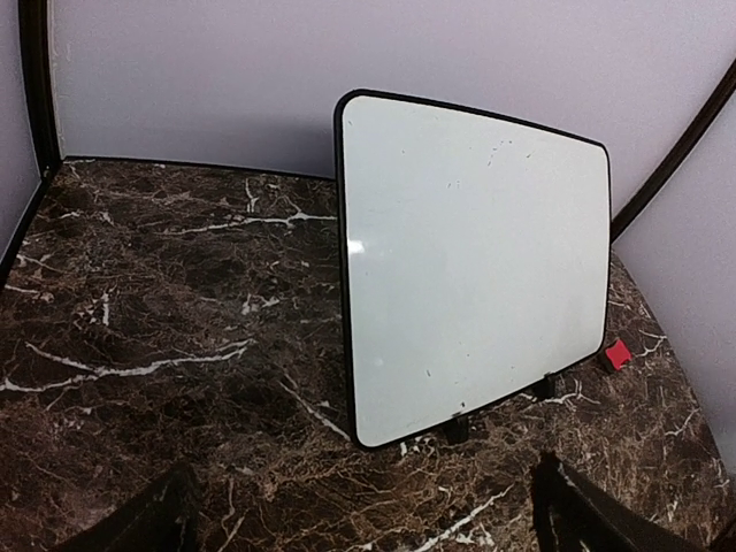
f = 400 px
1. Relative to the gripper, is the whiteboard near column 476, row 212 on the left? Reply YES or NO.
NO
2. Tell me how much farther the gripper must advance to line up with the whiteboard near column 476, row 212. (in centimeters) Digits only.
27.6
